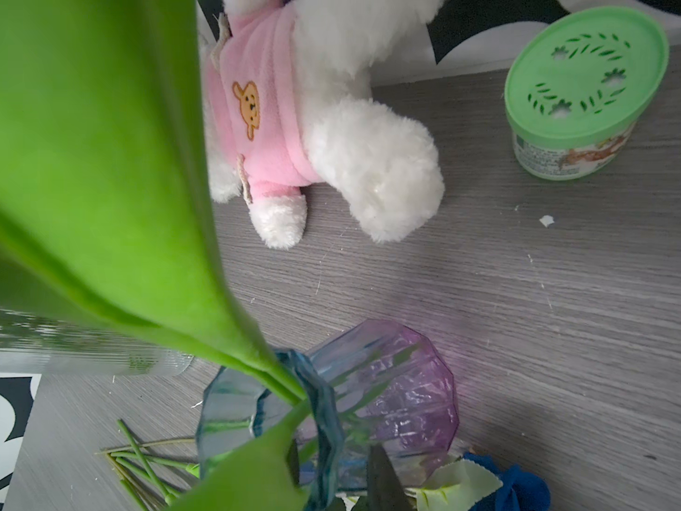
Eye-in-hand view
Operator: The gripper should point straight at the white plush toy at column 298, row 126. How far must it move in each in-plane direction? In cm, please. A rough figure will do.
Robot: Shift it 4cm to the left and 8cm up.
Operator: How far is the round green-lidded tub at column 586, row 72 from me, looking through this camera? In cm, please. A rough figure will do.
Robot: Estimated at 16cm.
Operator: Side of the round green-lidded tub at column 586, row 72 with respect to the end effector: left or right?
Robot: Should be right.
Operator: Looking at this wrist-camera photo, should the end effector go up or down to be pointed right at the round green-lidded tub at column 586, row 72?
Robot: I'd say up.
